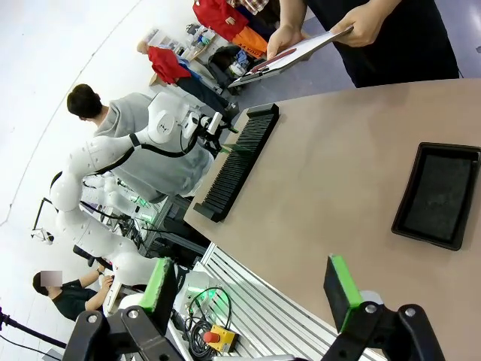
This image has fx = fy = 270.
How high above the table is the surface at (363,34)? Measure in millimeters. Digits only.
201

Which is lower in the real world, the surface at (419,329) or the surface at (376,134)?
surface at (376,134)

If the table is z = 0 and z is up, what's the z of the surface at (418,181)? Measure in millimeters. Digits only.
16

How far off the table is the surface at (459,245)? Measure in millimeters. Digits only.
27

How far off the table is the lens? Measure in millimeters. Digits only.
474

